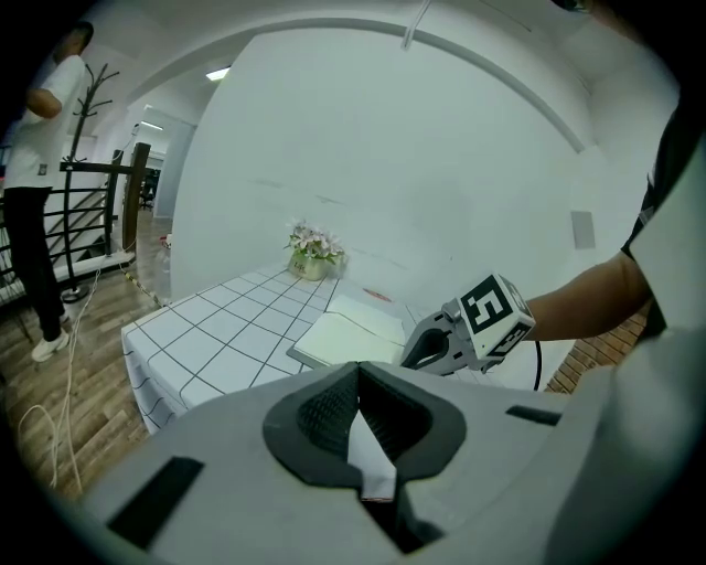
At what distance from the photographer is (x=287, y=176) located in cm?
63.0

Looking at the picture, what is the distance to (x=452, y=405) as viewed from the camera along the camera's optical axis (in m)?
0.054

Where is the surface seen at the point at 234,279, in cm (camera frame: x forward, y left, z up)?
(37.9, 31.2, 0.1)

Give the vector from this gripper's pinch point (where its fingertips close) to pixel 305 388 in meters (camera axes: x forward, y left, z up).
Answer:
(-0.039, 0.032, 0.001)

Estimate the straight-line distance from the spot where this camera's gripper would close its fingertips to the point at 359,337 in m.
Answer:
0.256

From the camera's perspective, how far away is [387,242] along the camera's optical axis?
2.200 ft

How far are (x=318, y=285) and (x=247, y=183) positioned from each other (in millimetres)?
617

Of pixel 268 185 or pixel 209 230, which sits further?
pixel 209 230

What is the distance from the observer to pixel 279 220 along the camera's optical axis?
677 millimetres

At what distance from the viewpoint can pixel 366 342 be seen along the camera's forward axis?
0.349 meters

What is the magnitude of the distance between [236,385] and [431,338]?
0.285 meters

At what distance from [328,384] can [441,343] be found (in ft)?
0.714

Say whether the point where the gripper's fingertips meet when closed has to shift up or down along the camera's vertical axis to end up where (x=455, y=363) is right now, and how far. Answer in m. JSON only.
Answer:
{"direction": "down", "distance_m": 0.058}

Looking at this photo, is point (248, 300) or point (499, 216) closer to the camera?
point (248, 300)

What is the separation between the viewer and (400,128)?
541 mm

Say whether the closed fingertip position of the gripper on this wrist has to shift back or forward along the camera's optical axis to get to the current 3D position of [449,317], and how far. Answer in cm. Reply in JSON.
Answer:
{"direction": "forward", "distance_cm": 9.9}

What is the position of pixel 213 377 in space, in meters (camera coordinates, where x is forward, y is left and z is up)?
(0.155, 0.178, -0.124)

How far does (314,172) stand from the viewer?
0.621m

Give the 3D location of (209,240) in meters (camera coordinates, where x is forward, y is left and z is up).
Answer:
(0.722, 0.787, 0.219)

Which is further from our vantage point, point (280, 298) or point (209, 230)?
point (209, 230)

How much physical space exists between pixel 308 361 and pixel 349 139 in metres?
0.793

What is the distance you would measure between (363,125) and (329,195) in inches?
13.70

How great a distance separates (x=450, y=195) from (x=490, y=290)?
0.628 metres

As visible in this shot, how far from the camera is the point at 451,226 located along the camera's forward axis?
0.632 metres

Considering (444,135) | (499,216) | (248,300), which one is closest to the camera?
(248,300)

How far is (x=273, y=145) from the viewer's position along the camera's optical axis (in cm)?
59.6

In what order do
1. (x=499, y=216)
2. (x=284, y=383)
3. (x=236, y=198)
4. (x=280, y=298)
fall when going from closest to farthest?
(x=284, y=383)
(x=280, y=298)
(x=499, y=216)
(x=236, y=198)
